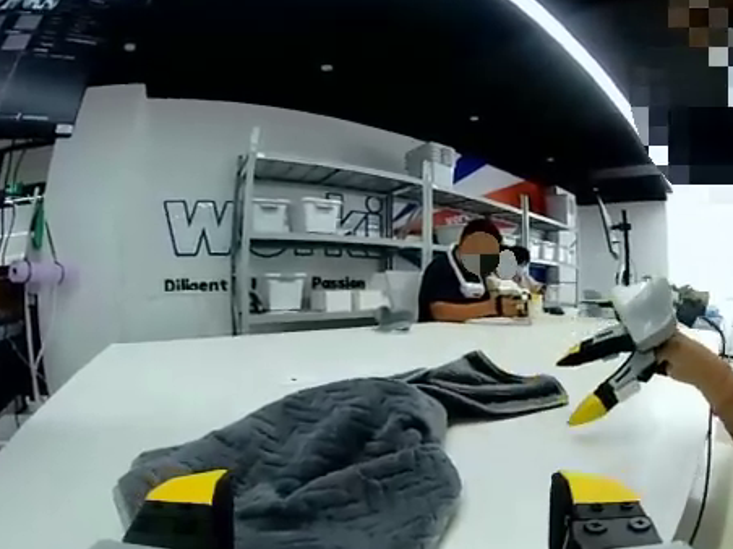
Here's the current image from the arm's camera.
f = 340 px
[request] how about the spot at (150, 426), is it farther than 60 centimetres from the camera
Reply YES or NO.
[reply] NO
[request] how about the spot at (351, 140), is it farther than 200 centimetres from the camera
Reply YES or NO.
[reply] YES
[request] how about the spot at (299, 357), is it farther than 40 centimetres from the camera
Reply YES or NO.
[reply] YES
